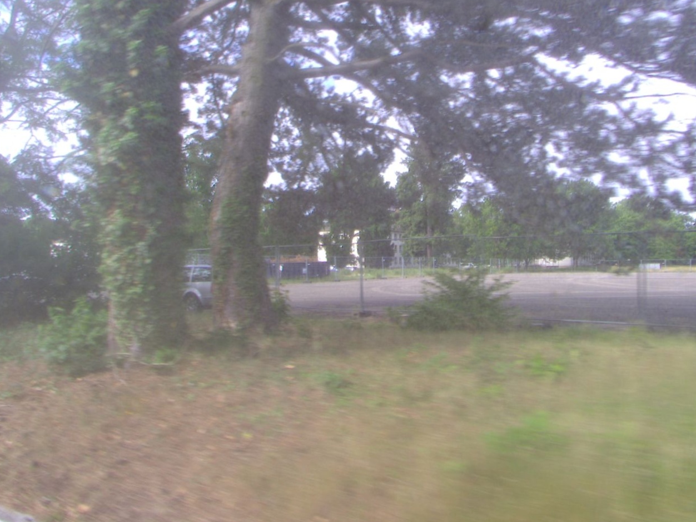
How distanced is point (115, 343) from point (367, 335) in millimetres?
3991

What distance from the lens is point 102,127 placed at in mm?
5980

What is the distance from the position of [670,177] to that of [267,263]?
6.33m

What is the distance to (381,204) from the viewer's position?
15.9m

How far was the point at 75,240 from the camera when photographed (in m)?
13.9

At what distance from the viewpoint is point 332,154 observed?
13.2 m

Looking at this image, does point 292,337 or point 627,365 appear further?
point 292,337

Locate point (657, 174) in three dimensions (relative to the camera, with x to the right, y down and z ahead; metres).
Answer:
(4.66, -1.26, 7.95)

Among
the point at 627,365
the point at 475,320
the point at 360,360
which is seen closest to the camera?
the point at 627,365

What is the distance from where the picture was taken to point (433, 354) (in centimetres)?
691

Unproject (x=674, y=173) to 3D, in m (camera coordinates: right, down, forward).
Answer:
(4.91, -1.27, 7.92)

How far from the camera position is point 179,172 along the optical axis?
21.7ft

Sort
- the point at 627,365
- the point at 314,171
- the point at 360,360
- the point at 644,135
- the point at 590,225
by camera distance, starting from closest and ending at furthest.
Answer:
the point at 627,365, the point at 360,360, the point at 644,135, the point at 590,225, the point at 314,171

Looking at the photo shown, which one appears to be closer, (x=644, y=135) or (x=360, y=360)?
(x=360, y=360)

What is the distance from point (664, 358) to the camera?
5.90 meters

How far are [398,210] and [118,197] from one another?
427 inches

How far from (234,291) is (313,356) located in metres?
2.20

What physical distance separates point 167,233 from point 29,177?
323 inches

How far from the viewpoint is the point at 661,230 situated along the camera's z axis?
25.3 ft

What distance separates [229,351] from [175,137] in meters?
2.52

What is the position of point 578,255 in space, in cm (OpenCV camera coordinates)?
(408, -10, 940)

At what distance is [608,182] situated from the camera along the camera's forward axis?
28.5 ft
